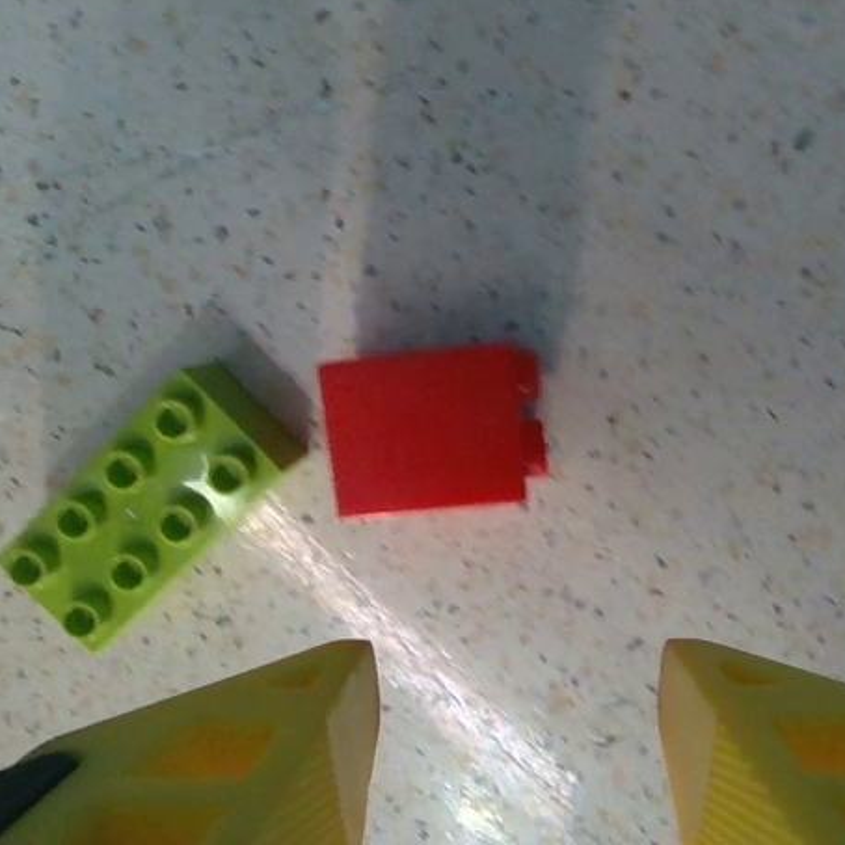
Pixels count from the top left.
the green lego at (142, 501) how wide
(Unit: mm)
31mm.
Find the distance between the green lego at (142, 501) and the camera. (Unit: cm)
15.8cm.
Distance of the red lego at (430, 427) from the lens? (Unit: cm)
14.2cm.
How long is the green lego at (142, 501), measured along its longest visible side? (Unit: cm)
6.6cm.
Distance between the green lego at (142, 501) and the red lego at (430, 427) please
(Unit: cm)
6.9cm.
